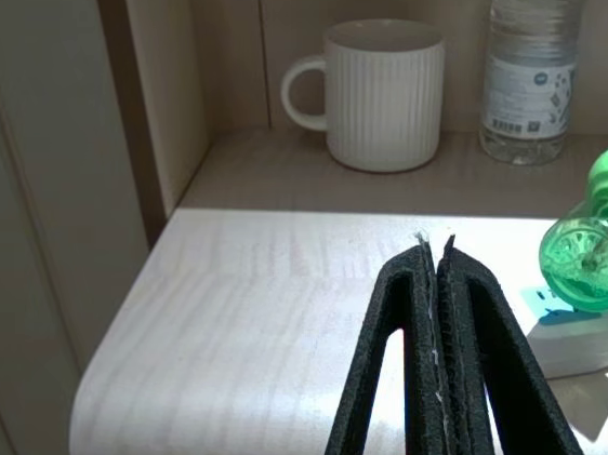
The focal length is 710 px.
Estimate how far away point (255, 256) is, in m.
0.46
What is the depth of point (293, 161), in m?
0.56
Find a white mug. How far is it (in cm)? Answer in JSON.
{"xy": [378, 61], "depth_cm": 49.3}
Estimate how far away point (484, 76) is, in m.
0.58
